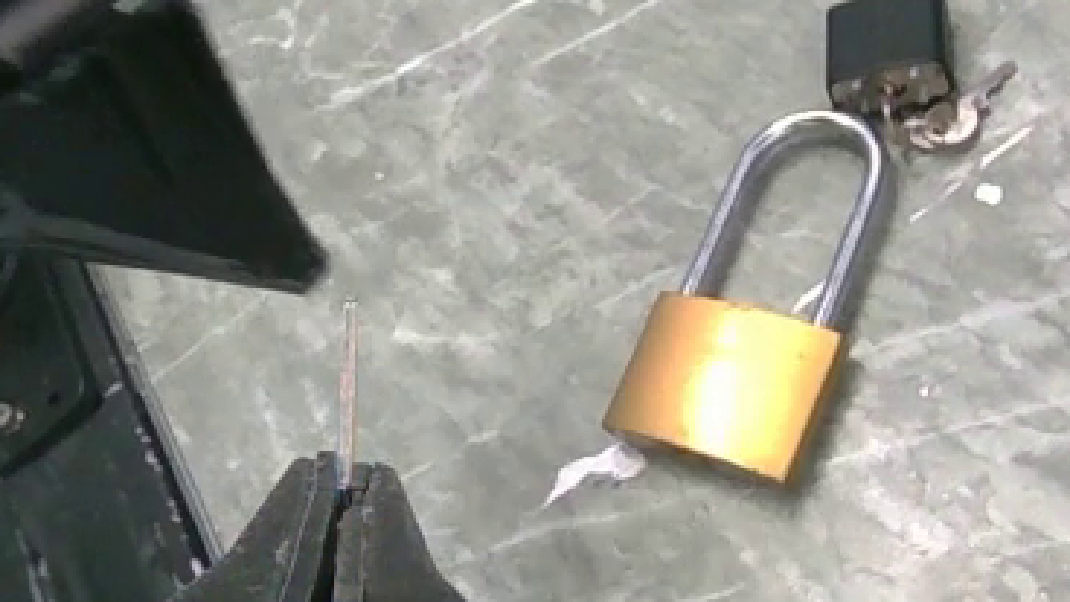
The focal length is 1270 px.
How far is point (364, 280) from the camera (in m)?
0.451
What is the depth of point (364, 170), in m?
0.473
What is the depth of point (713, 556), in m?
0.345
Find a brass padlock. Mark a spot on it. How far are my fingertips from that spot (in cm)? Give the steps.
Where the fingertips would meet: pixel (343, 490), depth ≈ 14.9 cm
Brass padlock: pixel (734, 364), depth ≈ 34.8 cm
Ahead = object depth - fingertip depth = 34.8 - 14.9 = 19.9 cm
Right of the fingertips ≈ 10.0 cm
Down from the fingertips ≈ -0.9 cm
Straight-line distance = sqrt(ahead^2 + right^2 + down^2) = sqrt(19.9^2 + 10.0^2 + (-0.9)^2) = 22.3 cm
